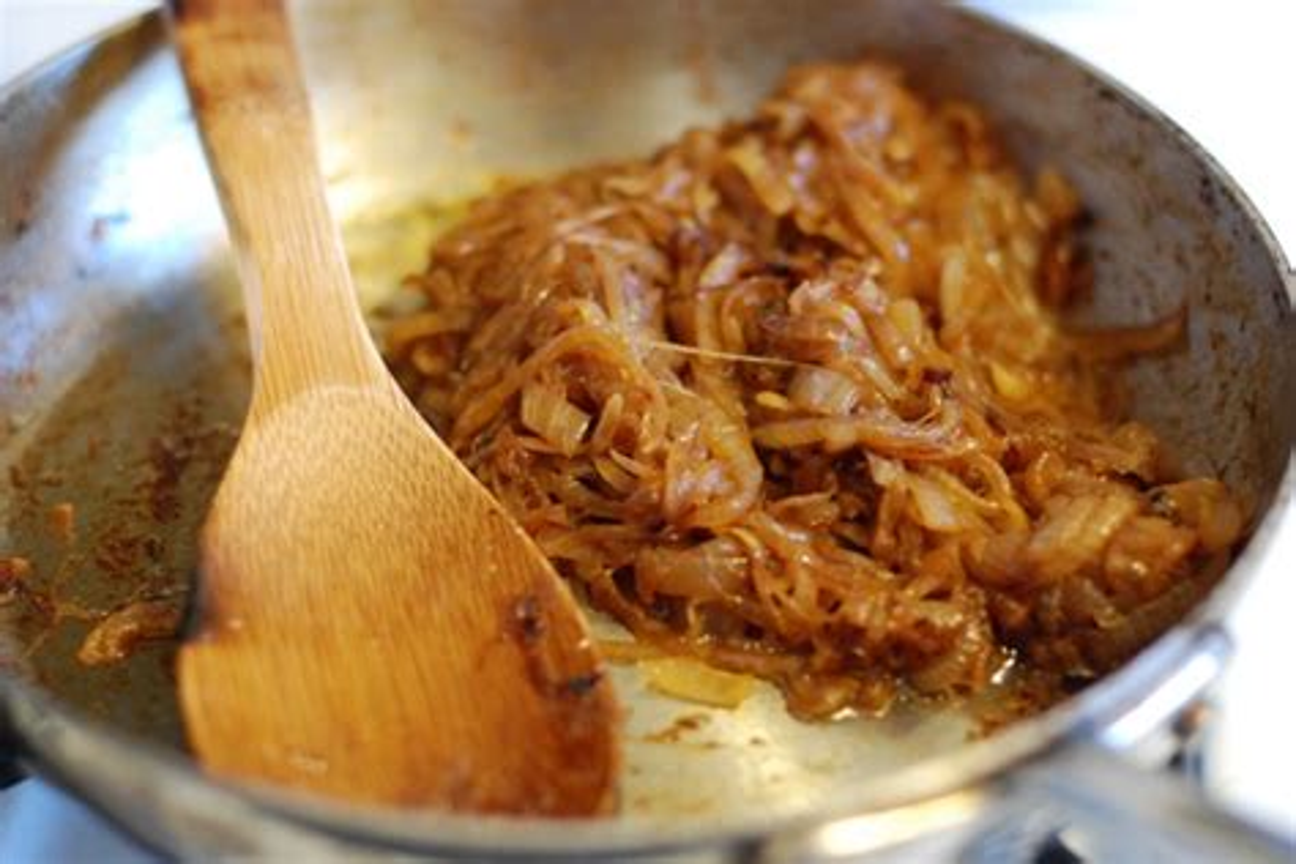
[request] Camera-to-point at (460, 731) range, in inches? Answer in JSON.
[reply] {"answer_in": 12.8}
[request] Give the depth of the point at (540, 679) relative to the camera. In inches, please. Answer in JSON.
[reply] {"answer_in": 13.2}
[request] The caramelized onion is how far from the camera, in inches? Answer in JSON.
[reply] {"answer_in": 14.8}
